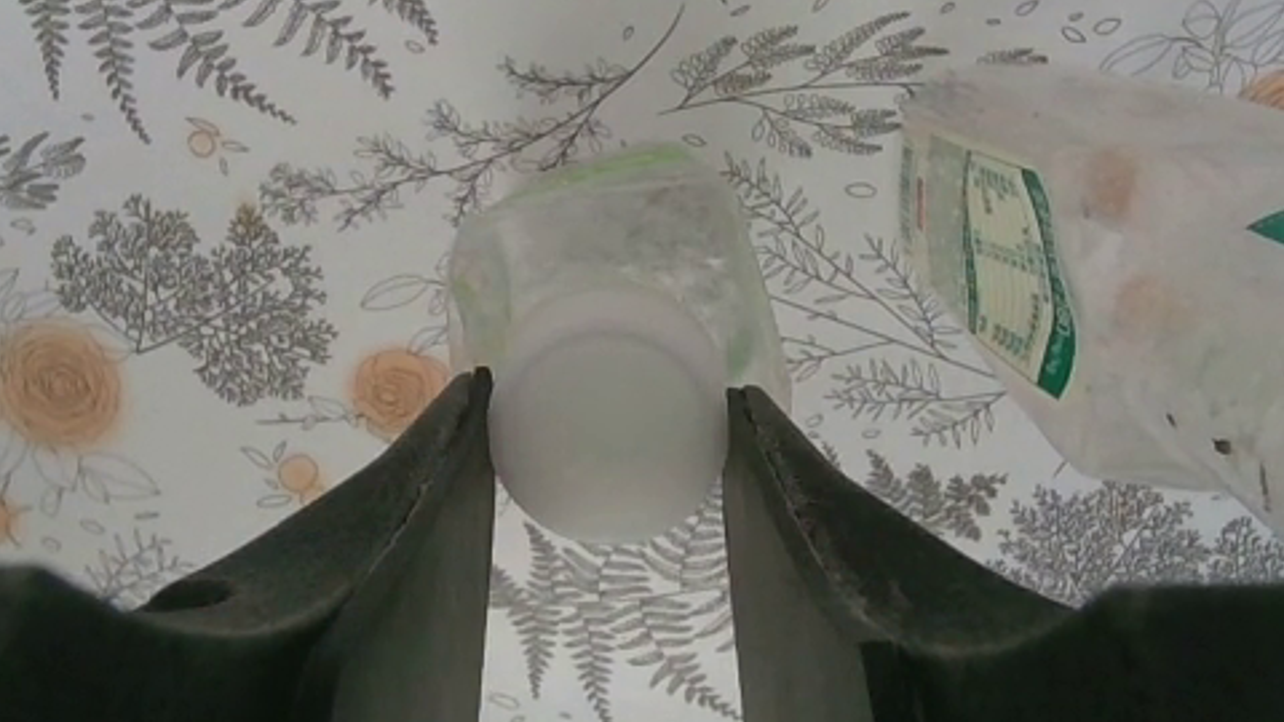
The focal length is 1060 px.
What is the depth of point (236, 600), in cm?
7.1
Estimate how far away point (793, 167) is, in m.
0.287
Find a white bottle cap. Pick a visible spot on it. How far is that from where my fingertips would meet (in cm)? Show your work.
Where the fingertips would meet: pixel (613, 401), depth: about 14.9 cm
White bottle cap: pixel (611, 389), depth: about 13.0 cm
Ahead = object depth - fingertip depth = 13.0 - 14.9 = -1.9 cm
Right of the fingertips: about 0.0 cm
Down from the fingertips: about -0.4 cm
Straight-line distance = sqrt(ahead^2 + right^2 + down^2) = sqrt((-1.9)^2 + 0.0^2 + (-0.4)^2) = 1.9 cm
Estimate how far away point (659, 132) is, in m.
0.287
